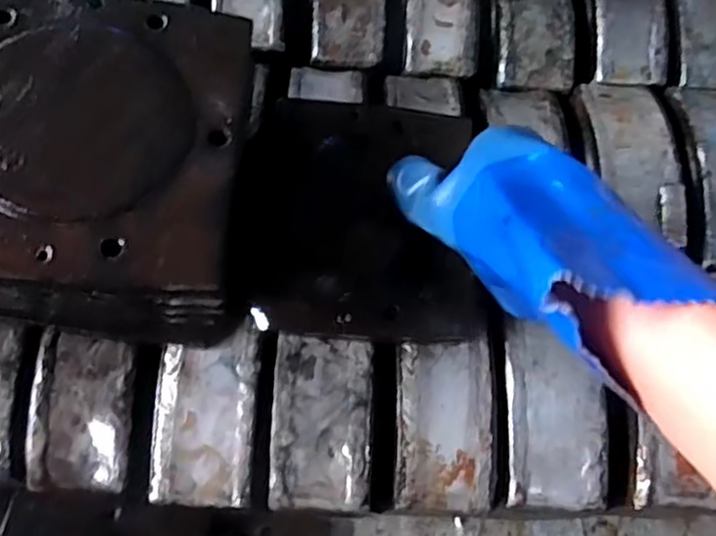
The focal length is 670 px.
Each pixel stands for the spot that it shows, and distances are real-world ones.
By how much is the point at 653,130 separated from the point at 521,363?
22.2 centimetres

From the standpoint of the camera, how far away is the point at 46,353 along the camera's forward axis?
403mm

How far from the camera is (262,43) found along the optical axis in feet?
1.752

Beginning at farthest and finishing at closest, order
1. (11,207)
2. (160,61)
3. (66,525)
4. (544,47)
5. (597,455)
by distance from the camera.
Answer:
(544,47) → (66,525) → (597,455) → (160,61) → (11,207)

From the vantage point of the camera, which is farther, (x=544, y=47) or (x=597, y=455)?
(x=544, y=47)

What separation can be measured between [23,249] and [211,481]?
18.2 centimetres

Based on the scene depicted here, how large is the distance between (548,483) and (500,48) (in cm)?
33.6

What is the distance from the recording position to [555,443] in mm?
419

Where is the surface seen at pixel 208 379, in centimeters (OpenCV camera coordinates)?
(-9.2, 6.9, 40.9)

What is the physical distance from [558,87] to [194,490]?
1.349ft

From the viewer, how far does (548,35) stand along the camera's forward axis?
551mm

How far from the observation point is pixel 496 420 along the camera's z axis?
16.55 inches

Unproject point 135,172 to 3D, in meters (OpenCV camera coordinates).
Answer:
(-0.107, -0.046, 0.319)

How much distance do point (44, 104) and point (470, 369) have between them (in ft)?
0.938

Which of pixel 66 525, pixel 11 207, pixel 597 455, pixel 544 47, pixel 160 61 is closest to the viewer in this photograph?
pixel 11 207

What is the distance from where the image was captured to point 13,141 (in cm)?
31.2

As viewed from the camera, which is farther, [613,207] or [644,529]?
[644,529]

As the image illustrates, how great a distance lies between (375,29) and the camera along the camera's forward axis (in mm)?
545

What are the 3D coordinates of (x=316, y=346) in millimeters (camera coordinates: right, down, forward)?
(-26, 49, 424)

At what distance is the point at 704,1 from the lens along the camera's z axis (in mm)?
582

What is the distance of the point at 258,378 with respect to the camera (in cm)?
41.1

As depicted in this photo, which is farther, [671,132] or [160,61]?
[671,132]

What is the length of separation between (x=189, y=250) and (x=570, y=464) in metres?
0.266
